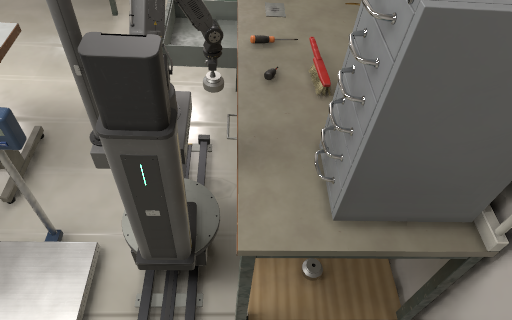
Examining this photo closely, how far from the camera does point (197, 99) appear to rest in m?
2.609

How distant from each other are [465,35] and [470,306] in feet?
2.989

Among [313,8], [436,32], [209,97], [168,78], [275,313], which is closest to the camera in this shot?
[436,32]

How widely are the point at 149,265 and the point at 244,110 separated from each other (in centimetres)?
76.7

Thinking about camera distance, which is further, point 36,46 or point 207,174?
point 36,46

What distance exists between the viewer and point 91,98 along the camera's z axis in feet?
3.550

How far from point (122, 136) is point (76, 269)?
1002mm

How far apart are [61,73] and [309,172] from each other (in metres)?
2.262

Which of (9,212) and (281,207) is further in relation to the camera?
(9,212)

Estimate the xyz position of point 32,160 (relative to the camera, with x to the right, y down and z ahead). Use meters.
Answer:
(-1.277, 0.003, 2.177)

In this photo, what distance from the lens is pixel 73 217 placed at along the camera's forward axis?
6.433 ft

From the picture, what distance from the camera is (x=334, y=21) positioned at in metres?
1.732

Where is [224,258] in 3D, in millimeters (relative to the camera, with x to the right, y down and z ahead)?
(-155, 484, 1874)

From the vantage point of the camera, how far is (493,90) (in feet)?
2.312

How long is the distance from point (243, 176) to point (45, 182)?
147.6cm

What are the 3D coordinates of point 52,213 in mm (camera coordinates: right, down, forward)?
(-1051, 276, 1967)

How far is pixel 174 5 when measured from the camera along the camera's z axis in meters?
1.880

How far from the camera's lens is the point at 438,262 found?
1.349 metres

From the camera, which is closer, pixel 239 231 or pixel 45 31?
pixel 239 231

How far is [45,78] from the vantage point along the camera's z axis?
2.639 m

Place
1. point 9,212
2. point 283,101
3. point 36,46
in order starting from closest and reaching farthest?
point 283,101 < point 9,212 < point 36,46

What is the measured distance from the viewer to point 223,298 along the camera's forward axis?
1.747m

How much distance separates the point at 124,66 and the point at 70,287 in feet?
3.986
